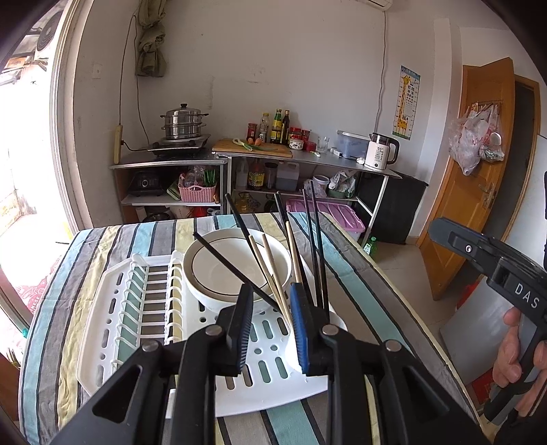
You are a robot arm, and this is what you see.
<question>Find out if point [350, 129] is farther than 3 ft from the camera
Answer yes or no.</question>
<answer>Yes</answer>
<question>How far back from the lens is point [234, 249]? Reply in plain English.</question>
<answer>The z-distance from the camera to point [234, 249] is 1.1 ft.</answer>
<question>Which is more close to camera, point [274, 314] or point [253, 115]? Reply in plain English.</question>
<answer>Between point [274, 314] and point [253, 115], the one that comes first in depth is point [274, 314].</answer>
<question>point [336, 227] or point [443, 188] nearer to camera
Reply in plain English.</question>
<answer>From the camera's viewpoint, the closer of point [336, 227] and point [443, 188] is point [336, 227].</answer>
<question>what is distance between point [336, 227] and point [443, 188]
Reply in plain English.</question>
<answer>Taking depth into account, point [336, 227] and point [443, 188] are 5.8 ft apart.</answer>
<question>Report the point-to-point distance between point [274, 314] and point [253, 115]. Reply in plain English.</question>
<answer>In the real scene, point [274, 314] and point [253, 115] are separated by 4.7 ft, point to point.</answer>
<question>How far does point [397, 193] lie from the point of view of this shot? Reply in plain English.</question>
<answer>Point [397, 193] has a depth from the camera of 5.1 ft.</answer>
